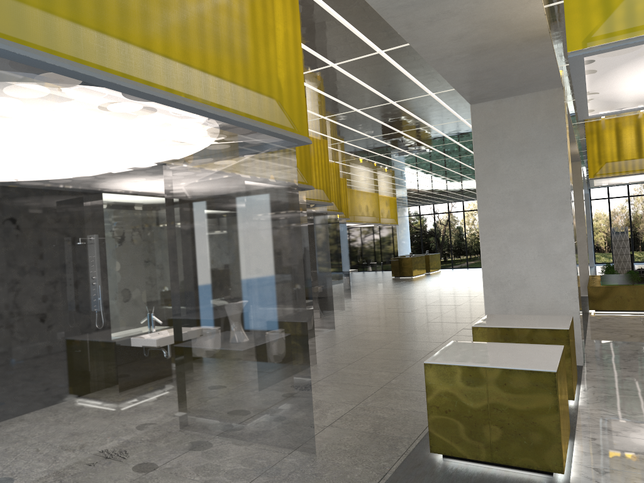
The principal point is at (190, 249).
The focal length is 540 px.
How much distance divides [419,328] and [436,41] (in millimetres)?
10310

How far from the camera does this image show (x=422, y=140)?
58.3 feet

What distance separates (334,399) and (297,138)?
15.7 feet

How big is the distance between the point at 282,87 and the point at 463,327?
40.4 ft

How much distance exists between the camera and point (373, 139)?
1706 cm

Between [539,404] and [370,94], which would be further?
[370,94]

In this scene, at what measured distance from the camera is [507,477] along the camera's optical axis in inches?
224

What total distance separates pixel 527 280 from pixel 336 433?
20.2ft

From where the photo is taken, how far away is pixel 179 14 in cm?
473

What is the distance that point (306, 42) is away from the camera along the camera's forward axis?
872cm

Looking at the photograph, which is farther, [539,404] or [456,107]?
[456,107]

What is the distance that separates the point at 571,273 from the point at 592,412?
3.73 meters

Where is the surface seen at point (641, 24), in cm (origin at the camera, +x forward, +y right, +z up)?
(454, 381, 191)

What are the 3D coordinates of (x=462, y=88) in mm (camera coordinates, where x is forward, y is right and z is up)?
(10012, 5066, 3009)

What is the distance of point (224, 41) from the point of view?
209 inches

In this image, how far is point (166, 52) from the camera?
14.9 ft

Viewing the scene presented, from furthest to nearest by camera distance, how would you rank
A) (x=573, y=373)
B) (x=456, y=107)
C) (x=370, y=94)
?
1. (x=456, y=107)
2. (x=370, y=94)
3. (x=573, y=373)

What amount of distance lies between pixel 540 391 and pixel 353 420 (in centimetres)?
282

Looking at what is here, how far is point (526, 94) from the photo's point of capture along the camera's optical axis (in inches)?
421

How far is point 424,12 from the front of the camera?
660 centimetres

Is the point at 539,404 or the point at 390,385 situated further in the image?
the point at 390,385

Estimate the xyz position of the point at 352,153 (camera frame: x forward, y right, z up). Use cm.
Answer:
(1935, 581, 348)

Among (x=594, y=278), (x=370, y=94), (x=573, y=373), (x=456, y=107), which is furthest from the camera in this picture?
(x=594, y=278)
